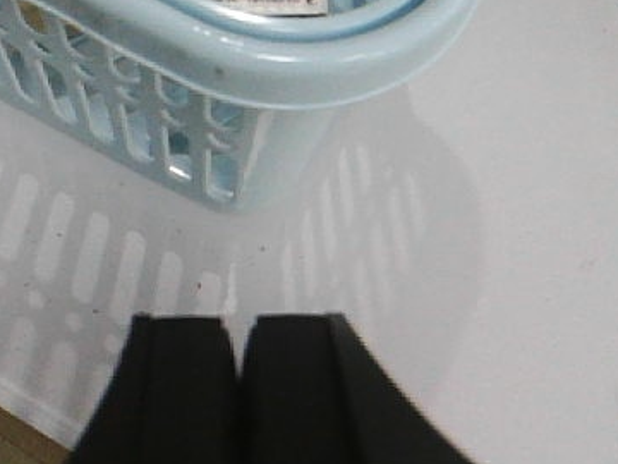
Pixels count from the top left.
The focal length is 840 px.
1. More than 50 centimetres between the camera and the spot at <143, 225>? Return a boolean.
False
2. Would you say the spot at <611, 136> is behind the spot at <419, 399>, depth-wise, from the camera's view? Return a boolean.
True
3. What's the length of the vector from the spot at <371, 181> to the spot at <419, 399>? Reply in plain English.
Looks like 10.1 centimetres.
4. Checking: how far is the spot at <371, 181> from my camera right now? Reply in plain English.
About 40.7 centimetres.
